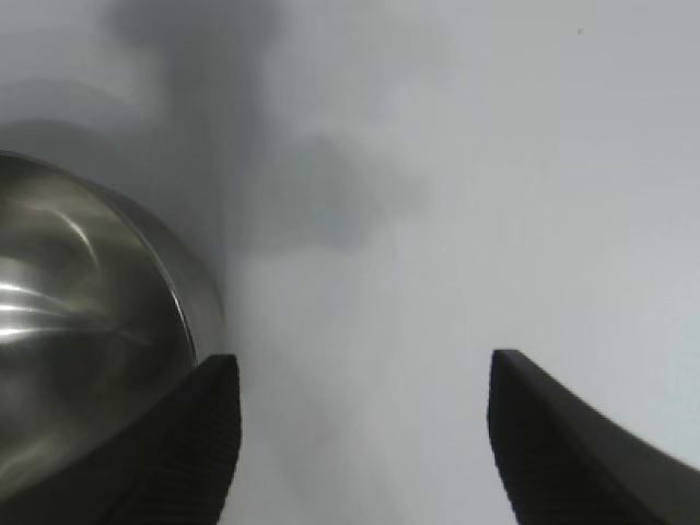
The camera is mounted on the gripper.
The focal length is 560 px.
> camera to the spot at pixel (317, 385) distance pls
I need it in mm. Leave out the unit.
306
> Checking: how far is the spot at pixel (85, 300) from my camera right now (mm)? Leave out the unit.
320
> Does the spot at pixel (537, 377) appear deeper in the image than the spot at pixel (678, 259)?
no
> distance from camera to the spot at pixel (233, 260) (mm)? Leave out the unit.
314
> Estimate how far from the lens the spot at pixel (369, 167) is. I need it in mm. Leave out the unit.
298
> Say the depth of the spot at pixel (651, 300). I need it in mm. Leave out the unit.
274
